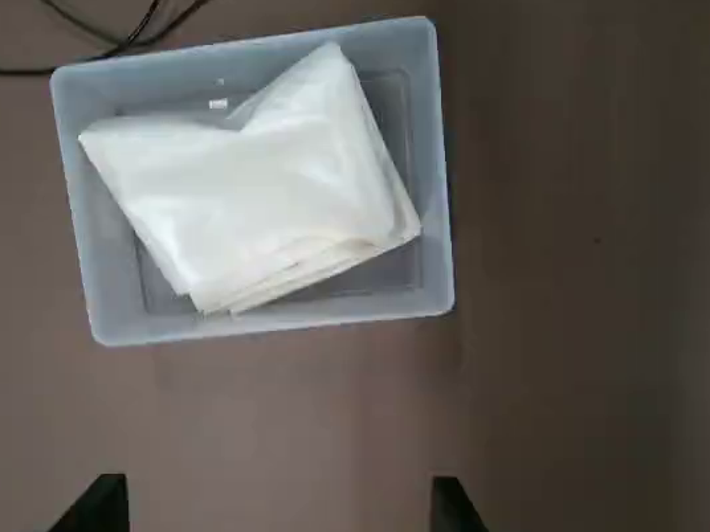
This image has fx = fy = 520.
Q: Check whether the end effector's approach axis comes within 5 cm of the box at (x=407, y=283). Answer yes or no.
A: no
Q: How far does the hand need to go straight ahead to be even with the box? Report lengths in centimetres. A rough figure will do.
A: 39
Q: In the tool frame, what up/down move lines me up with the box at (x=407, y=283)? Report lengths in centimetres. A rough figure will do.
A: up 4
